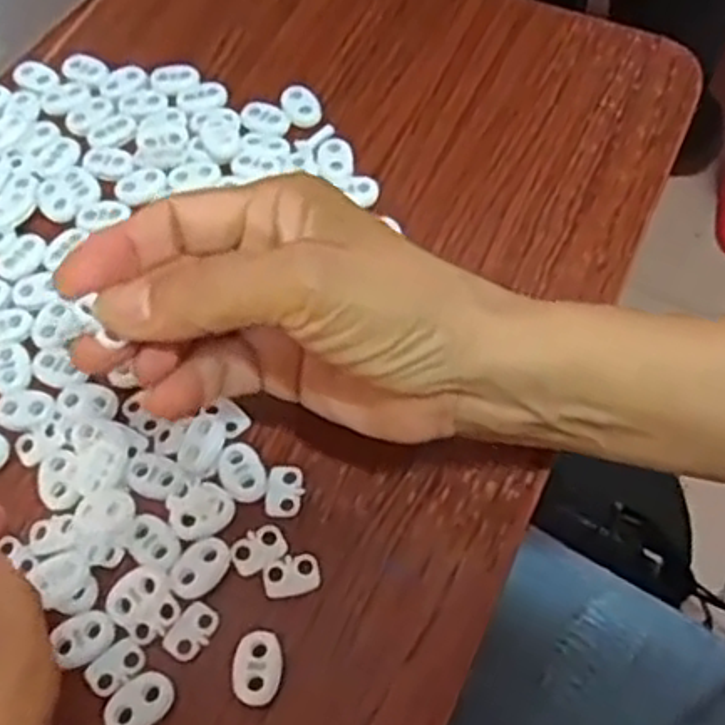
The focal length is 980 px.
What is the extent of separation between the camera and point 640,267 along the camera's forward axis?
41.09 inches

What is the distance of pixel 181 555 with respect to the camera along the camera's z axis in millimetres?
341

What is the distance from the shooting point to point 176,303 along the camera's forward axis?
281 mm

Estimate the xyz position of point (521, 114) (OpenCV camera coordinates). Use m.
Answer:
(0.072, -0.112, 0.437)

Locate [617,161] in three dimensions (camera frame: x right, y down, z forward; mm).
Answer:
(110, -87, 417)

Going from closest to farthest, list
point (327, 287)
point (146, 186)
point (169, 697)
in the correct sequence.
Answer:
point (327, 287) → point (169, 697) → point (146, 186)

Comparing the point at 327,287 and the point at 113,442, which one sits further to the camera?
the point at 113,442

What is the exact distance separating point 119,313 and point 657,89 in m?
0.28

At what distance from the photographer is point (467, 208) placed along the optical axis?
412mm

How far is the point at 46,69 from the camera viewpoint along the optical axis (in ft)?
1.49

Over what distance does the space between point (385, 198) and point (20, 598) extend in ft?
0.71

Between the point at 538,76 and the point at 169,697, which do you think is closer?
the point at 169,697

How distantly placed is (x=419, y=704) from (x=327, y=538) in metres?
0.06

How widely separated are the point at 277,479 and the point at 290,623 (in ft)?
0.17

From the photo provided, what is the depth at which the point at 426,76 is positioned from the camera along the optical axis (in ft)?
1.46

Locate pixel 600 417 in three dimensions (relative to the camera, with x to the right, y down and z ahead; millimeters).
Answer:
(74, 17, 304)

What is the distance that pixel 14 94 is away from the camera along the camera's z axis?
446 millimetres

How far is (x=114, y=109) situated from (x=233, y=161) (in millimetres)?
64

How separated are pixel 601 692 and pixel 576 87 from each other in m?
0.27

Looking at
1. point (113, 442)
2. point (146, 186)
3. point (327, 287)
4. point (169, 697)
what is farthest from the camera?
point (146, 186)

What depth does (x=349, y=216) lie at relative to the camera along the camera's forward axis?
0.992ft

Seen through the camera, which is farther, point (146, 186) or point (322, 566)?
point (146, 186)

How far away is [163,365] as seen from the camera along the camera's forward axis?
29.4 cm
